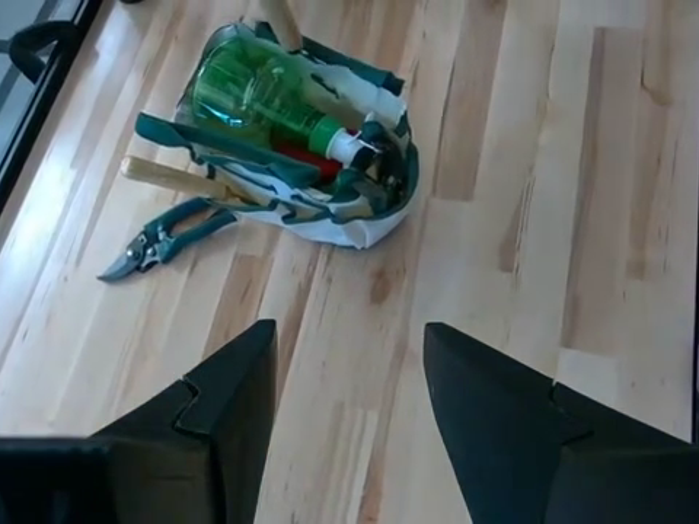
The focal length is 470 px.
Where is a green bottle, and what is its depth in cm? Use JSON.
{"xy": [249, 104], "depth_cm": 36.7}
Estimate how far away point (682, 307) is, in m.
0.38
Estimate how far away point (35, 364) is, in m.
0.49
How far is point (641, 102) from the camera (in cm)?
44.4
